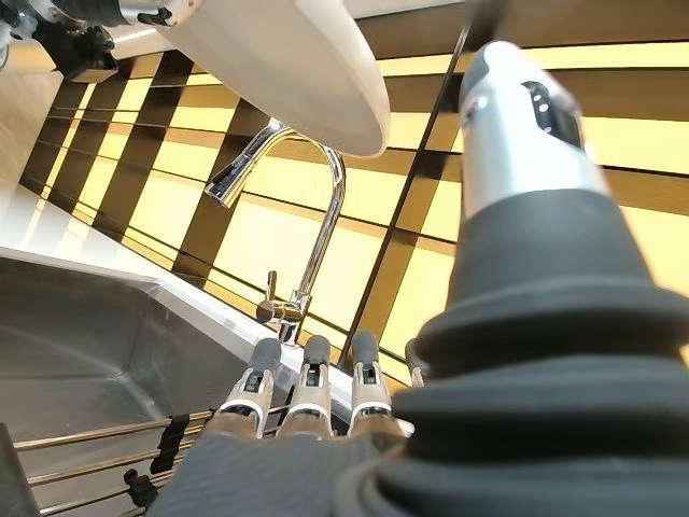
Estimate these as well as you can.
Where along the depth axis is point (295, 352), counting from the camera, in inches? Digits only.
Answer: 21.7
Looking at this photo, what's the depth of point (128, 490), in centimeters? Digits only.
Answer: 27.9
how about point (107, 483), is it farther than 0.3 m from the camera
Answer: yes
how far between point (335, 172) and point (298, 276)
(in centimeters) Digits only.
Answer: 28.4
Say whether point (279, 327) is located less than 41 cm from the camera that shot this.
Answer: no
